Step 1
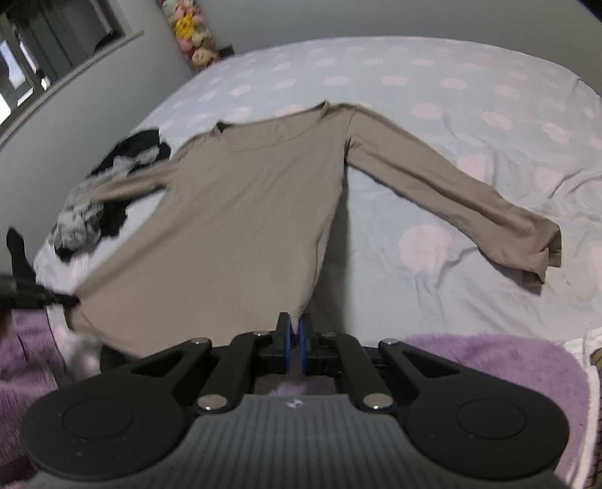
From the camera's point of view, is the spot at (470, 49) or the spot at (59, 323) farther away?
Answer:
spot at (470, 49)
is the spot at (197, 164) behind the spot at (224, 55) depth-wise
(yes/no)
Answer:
No
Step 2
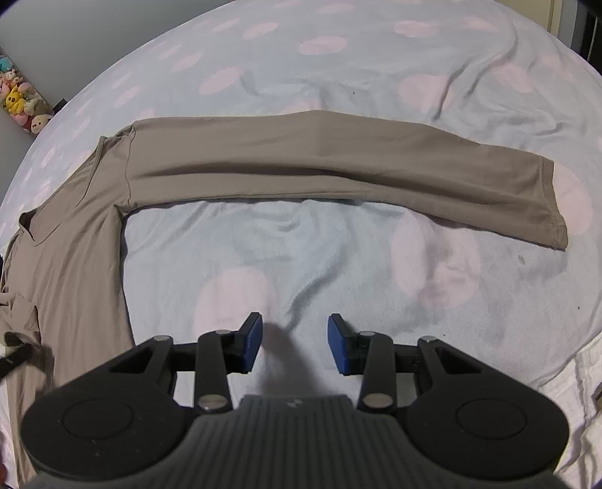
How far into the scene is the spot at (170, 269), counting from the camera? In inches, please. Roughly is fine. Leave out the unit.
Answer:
8
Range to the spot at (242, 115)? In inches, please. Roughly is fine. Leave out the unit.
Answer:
11
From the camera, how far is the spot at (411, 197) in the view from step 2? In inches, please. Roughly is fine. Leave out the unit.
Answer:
7
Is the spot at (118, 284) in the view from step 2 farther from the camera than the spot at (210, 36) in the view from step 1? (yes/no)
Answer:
No
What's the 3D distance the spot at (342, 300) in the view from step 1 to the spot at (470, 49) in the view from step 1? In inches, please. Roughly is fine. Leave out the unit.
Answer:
39
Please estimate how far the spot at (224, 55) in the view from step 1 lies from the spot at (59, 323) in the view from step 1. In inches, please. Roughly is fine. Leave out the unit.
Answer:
89
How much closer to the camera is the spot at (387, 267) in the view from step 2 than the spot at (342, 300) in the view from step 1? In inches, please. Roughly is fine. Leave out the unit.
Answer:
6
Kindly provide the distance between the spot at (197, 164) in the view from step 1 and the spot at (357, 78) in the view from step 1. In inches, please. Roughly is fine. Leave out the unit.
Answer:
18
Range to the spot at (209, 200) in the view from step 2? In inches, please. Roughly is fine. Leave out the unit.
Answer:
9
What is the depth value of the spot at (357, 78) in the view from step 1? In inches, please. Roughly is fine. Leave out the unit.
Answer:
24
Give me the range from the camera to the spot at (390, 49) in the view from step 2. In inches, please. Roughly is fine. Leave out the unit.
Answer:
10
